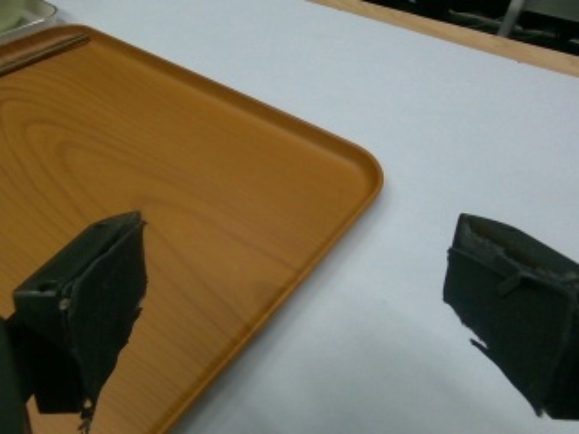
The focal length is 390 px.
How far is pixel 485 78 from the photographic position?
14.36 inches

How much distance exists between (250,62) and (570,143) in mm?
268

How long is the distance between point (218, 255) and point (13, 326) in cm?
15.0

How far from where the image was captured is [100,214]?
8.99 inches

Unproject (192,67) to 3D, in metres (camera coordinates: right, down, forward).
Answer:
(-0.090, -0.139, 0.358)

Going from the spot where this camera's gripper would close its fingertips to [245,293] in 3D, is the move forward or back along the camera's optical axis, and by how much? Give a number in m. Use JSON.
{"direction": "forward", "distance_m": 0.087}

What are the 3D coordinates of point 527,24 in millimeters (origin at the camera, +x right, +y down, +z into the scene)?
(960, -782, 1672)

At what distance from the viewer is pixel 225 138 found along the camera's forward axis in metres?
0.283

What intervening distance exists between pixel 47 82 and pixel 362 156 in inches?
10.94

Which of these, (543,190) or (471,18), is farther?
(471,18)

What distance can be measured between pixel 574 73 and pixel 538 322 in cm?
41.9

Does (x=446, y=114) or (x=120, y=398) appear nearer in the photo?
(x=120, y=398)

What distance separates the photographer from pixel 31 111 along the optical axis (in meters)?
0.296

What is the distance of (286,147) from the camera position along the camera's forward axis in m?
0.279

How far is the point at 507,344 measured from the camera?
7.9 cm

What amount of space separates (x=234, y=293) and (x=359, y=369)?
0.227 ft

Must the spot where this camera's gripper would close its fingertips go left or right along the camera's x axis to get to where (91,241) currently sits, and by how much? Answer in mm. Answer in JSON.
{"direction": "left", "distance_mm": 40}

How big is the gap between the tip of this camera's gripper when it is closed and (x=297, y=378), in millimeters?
91

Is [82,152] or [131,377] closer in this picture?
[131,377]

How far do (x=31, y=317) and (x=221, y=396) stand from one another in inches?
4.81

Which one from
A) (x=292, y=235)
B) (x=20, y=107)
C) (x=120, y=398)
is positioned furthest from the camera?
(x=20, y=107)

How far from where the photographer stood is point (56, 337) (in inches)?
2.50

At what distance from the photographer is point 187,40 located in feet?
1.301

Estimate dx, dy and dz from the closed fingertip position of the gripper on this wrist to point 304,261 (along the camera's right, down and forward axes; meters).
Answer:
(0.009, 0.018, 0.103)

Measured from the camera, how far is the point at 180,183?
0.818 ft

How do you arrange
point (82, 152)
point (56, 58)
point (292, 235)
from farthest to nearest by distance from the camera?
point (56, 58)
point (82, 152)
point (292, 235)

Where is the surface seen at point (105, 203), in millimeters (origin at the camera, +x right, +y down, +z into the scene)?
(-114, -8, 235)
